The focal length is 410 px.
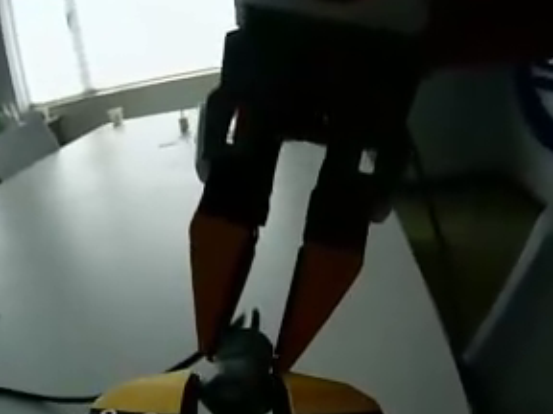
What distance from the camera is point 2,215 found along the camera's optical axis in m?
0.868

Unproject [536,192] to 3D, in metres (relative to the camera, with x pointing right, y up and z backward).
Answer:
(1.520, 0.070, -2.020)

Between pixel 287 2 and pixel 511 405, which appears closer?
pixel 287 2

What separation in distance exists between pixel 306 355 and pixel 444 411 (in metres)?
0.146

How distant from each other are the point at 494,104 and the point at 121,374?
258.9 cm

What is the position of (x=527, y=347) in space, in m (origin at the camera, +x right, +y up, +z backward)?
(0.200, -0.111, -0.264)

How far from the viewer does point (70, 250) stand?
2.138ft

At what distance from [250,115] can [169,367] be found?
31.4 cm

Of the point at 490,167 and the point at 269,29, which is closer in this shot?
the point at 269,29

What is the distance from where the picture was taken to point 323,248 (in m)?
0.138

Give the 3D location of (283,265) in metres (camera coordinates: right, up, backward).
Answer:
(0.009, -0.078, -0.538)

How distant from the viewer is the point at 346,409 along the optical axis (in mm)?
91

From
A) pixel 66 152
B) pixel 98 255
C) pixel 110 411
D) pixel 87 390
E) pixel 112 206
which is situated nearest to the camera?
pixel 110 411

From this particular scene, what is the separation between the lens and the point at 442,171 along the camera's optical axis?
248.8cm

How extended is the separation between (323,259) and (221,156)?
0.054m

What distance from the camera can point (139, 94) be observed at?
2430 millimetres

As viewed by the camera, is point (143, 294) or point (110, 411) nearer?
point (110, 411)

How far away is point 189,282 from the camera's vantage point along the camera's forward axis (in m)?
0.524

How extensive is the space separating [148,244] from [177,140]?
29.80 inches

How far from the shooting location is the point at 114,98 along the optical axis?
2457 mm

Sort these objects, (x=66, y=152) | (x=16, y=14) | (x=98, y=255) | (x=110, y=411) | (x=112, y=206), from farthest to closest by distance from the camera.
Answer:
1. (x=16, y=14)
2. (x=66, y=152)
3. (x=112, y=206)
4. (x=98, y=255)
5. (x=110, y=411)

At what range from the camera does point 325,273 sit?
0.136m

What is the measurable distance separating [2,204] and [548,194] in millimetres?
2444
